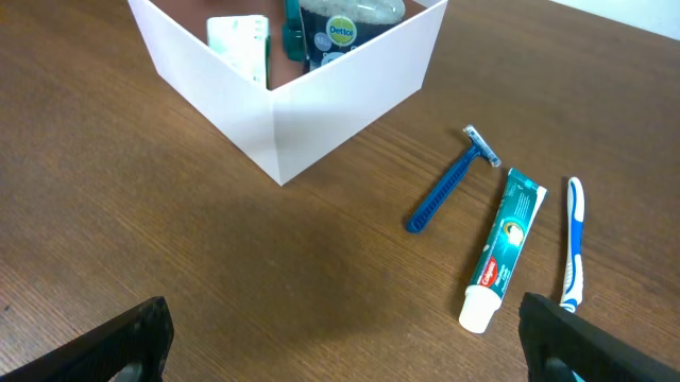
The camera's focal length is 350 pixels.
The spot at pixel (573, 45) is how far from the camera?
Depth: 43.7 centimetres.

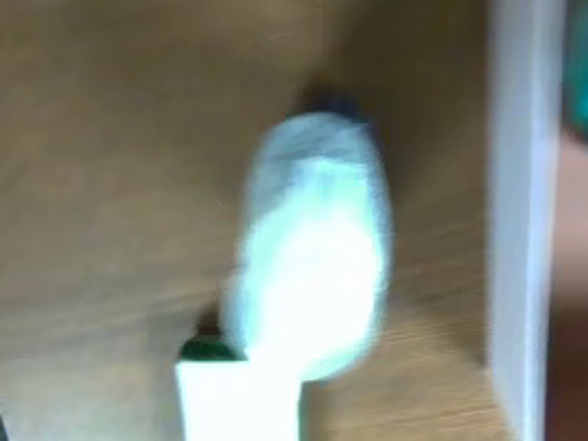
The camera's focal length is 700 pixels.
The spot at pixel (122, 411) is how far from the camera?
Depth: 37.5 centimetres.

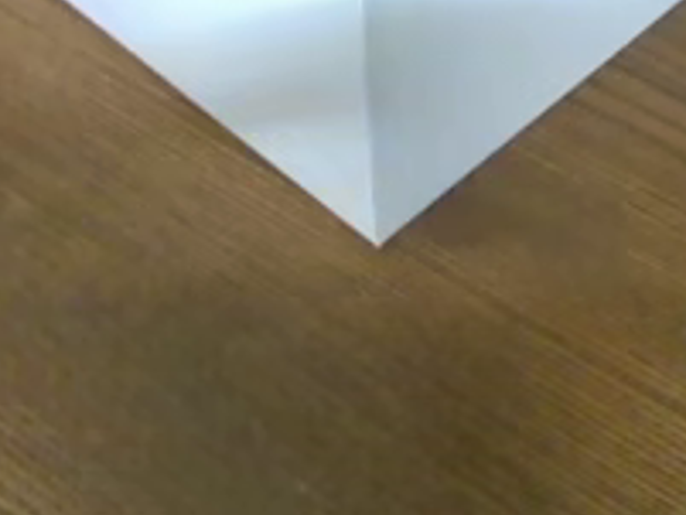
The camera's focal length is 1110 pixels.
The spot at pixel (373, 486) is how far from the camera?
Depth: 24.3 centimetres.

